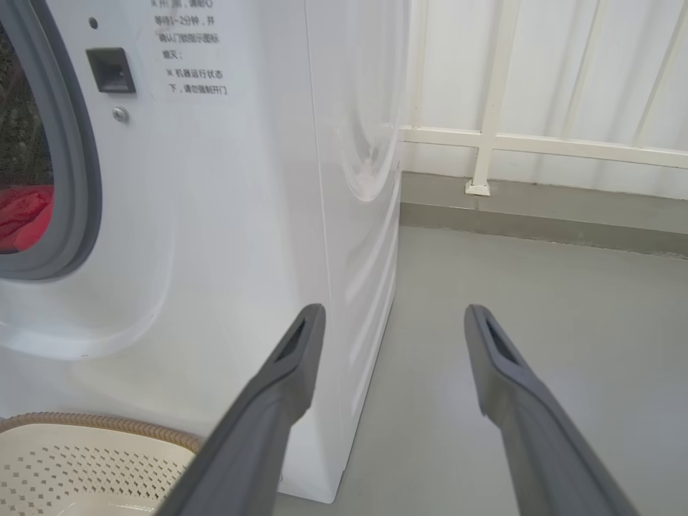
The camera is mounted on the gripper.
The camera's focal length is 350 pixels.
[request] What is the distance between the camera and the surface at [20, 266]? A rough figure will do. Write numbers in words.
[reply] Thirty-three centimetres.
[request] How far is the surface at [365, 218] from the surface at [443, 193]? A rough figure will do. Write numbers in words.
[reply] Seventy-nine centimetres.
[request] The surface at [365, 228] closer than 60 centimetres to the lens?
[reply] Yes.
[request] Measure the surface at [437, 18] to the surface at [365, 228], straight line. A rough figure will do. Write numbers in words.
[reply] Eighty-nine centimetres.
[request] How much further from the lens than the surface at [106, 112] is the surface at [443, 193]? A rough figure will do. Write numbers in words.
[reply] Eighty-eight centimetres.
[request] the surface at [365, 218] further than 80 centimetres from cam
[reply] No.
